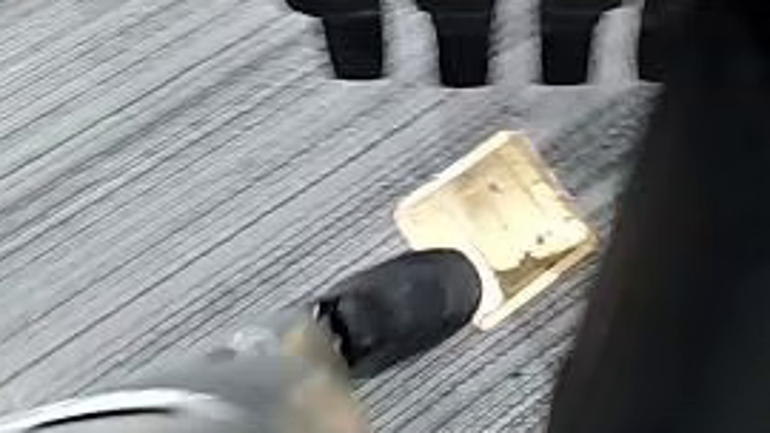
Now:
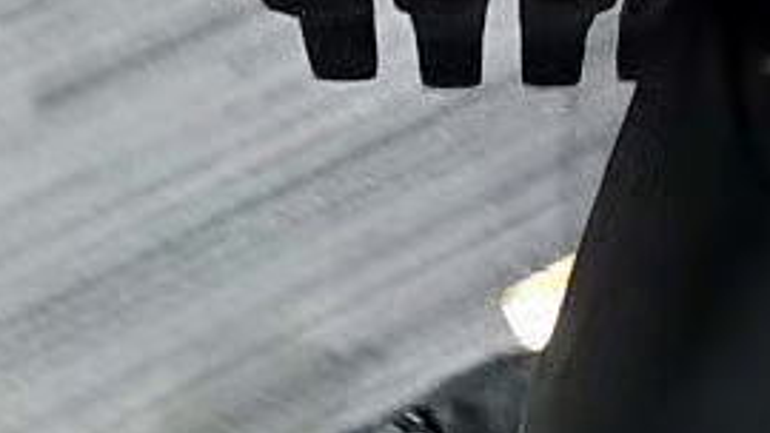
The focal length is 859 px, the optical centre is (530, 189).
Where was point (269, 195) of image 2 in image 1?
[136, 133]
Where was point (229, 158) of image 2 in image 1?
[88, 100]
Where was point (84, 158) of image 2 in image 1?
out of view
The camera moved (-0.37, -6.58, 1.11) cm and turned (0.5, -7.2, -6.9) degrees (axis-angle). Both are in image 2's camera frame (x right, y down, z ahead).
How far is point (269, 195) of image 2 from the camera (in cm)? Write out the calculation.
Match in image 1: (136, 133)
Lens distortion: small
Without the rotation = (136, 133) rotated by (-0.5, 7.2, 6.9) degrees = (269, 105)
Parallax in y = 105 − 195 = -90 px
Pixels from centre = 105 − 189 = -84 px
Depth = (focal length × move down − pixels from centre × move ahead) / parallax = (859 × (-6.58) − (-84) × 1.11) / (-90) = (-5652.22 − (-93.24)) / (-90) = -5558.98 / (-90) = 61.8 cm
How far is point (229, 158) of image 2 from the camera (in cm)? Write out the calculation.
Match in image 1: (88, 100)
Lens distortion: small
Without the rotation = (88, 100) rotated by (-0.5, 7.2, 6.9) degrees = (229, 69)
Parallax in y = 69 − 158 = -89 px
Pixels from centre = 69 − 189 = -120 px
Depth = (focal length × move down − pixels from centre × move ahead) / parallax = (859 × (-6.58) − (-120) × 1.11) / (-89) = (-5652.22 − (-133.2)) / (-89) = -5519.02 / (-89) = 62.0 cm
